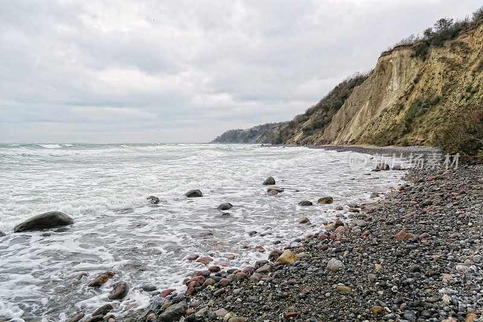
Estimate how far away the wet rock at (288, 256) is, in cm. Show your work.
Endpoints: (276, 259), (297, 259)
Physical size ≈ 29.9 cm
Size in the image = 297 - 276 = 21 px
Focal length ≈ 240 px
Distance = focal length × physical size / size in the image = 240 × 29.9 / 21 = 341.7 cm
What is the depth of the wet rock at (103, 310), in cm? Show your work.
Endpoints: (93, 316), (110, 303)
Physical size ≈ 23.0 cm
Size in the image = √((110 - 93)² + (316 - 303)²) = 21 px
Distance = focal length × physical size / size in the image = 240 × 23.0 / 21 = 262.9 cm
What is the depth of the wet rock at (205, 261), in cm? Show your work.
Endpoints: (196, 261), (213, 259)
Physical size ≈ 26.0 cm
Size in the image = √((213 - 196)² + (261 - 259)²) = 17 px
Distance = focal length × physical size / size in the image = 240 × 26.0 / 17 = 367.1 cm
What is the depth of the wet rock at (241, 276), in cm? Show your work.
Endpoints: (233, 277), (247, 277)
Physical size ≈ 18.0 cm
Size in the image = 247 - 233 = 14 px
Distance = focal length × physical size / size in the image = 240 × 18.0 / 14 = 308.6 cm
